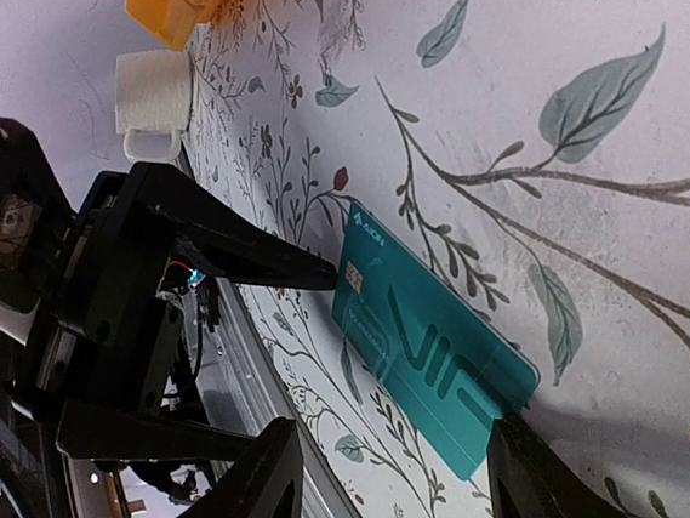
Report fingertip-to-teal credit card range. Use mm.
25

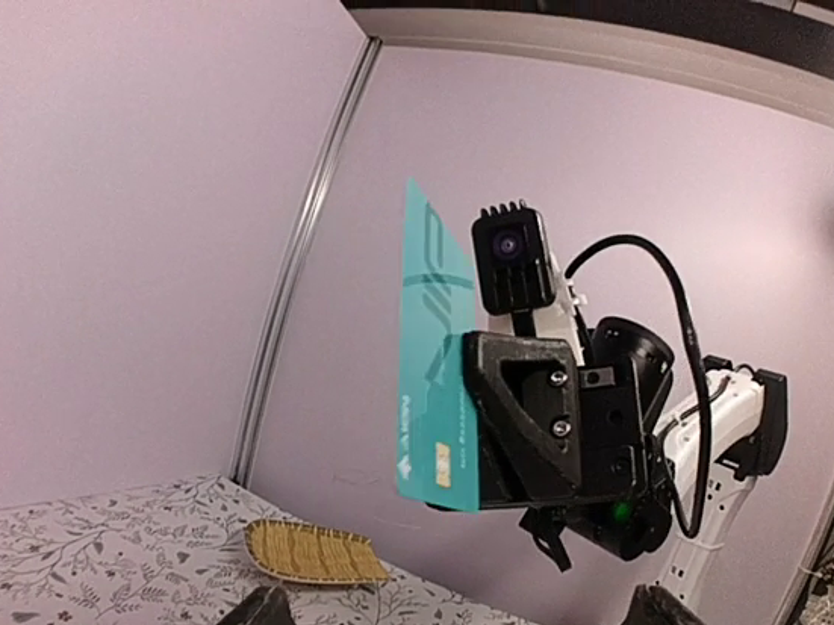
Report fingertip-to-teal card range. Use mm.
41

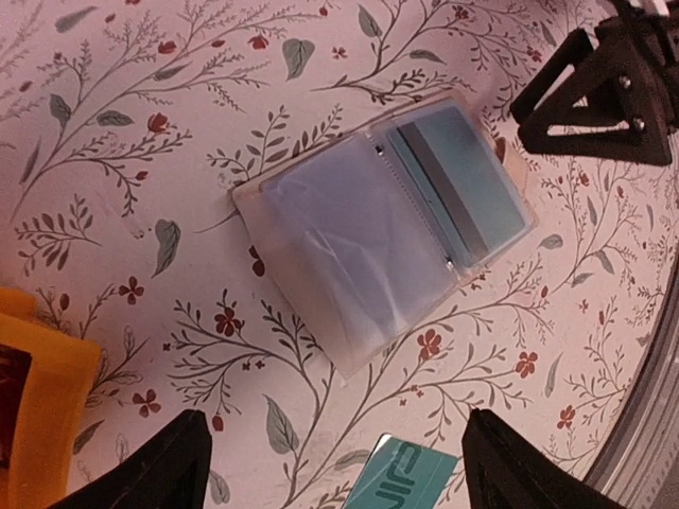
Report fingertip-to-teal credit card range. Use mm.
110

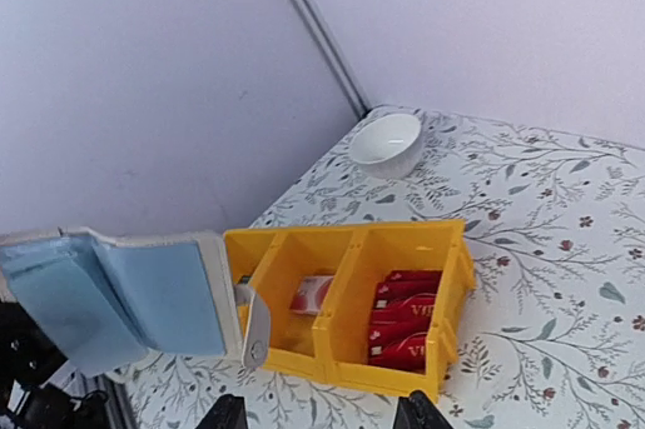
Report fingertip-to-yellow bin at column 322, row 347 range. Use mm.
328

